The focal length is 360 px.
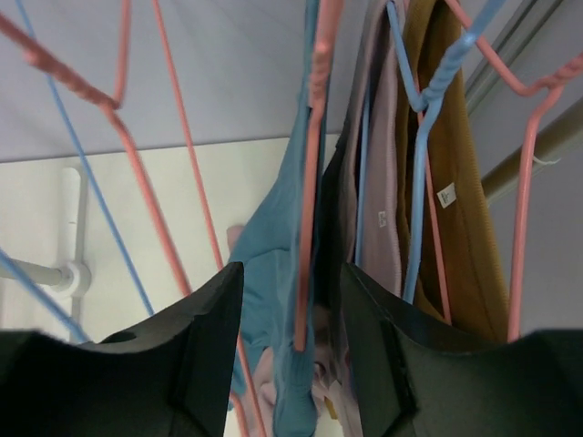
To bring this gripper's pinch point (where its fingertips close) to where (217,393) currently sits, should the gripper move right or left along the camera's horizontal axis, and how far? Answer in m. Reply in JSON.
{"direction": "left", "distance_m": 0.020}

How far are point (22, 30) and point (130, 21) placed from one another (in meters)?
0.102

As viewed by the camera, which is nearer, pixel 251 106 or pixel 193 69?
pixel 193 69

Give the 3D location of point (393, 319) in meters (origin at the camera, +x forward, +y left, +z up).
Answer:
(0.085, -0.023, -0.023)

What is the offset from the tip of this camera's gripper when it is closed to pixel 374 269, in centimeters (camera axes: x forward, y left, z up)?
(8.4, -5.4, -1.1)

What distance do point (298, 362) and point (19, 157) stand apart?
665 mm

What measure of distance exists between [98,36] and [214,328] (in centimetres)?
40.2

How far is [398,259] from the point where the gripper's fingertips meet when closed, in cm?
8.4

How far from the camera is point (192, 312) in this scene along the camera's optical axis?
0.297 feet

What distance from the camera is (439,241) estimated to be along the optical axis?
236mm

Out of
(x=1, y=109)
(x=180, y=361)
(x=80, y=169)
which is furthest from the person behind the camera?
(x=80, y=169)

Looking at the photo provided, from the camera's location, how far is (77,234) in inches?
21.80

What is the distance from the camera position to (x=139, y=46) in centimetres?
39.1

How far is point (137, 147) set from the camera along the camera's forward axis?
0.602 m

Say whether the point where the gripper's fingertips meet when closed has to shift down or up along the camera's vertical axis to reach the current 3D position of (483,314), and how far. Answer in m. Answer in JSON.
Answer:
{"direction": "down", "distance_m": 0.029}

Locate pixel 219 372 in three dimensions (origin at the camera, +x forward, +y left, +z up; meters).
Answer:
(0.102, 0.022, -0.043)

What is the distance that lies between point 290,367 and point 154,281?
0.441 meters

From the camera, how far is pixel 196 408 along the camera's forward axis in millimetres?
78

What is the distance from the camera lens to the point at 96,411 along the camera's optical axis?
0.046 metres

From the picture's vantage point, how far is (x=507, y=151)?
46.6 cm

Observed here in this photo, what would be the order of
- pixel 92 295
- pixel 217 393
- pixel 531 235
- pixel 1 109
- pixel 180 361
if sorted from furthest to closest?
pixel 92 295
pixel 1 109
pixel 531 235
pixel 217 393
pixel 180 361

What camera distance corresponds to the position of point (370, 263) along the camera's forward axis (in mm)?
241

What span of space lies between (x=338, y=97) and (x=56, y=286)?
1.616 feet

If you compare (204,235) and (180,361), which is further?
(204,235)

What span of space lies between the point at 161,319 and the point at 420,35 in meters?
0.218

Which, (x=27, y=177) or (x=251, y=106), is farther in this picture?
(x=27, y=177)

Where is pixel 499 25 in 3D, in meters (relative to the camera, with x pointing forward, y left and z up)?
(0.411, -0.239, 0.231)
